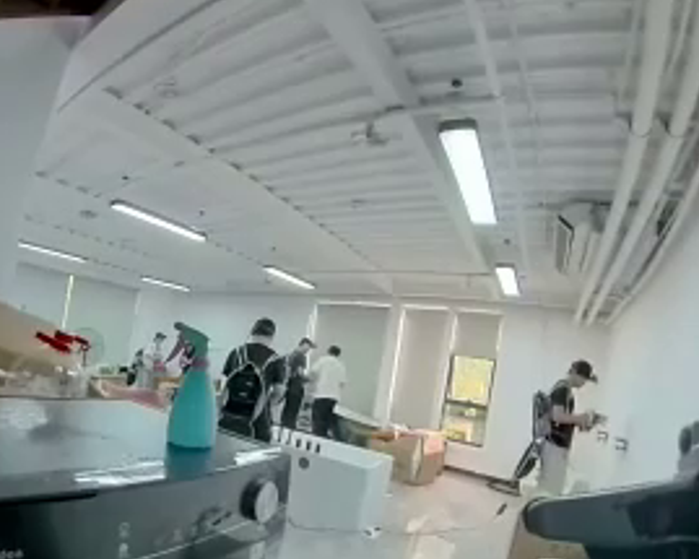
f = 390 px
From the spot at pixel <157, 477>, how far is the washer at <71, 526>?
0.12 m.
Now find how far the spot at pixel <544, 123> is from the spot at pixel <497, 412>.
3.96 m.
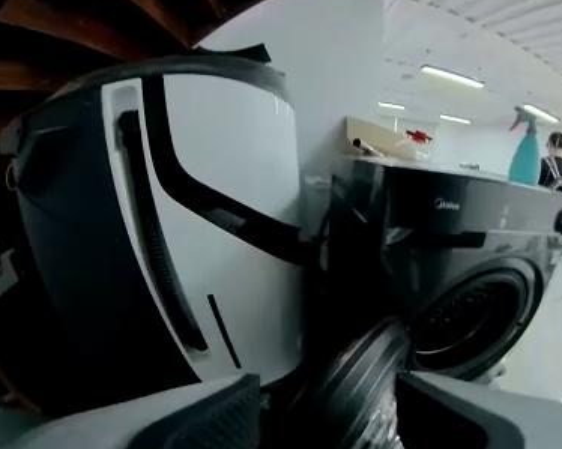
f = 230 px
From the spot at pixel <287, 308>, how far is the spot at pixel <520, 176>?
0.70 m.
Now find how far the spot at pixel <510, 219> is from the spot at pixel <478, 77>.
4.71 m.
